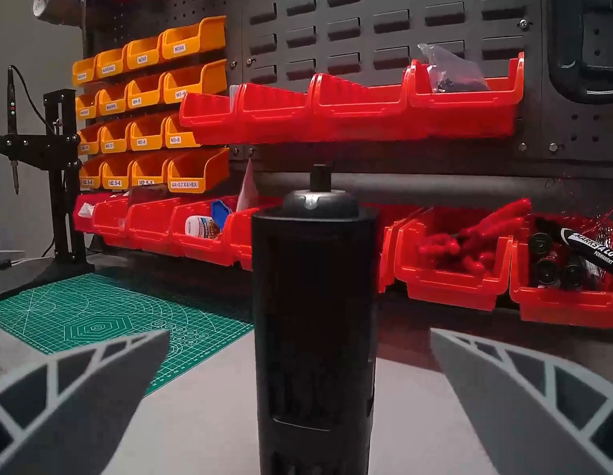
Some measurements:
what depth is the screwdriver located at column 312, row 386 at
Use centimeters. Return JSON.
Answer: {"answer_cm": 17.2}
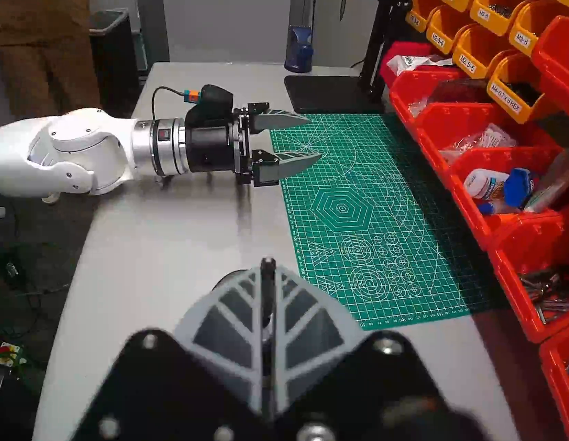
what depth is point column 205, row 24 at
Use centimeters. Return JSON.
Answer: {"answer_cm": 204.6}
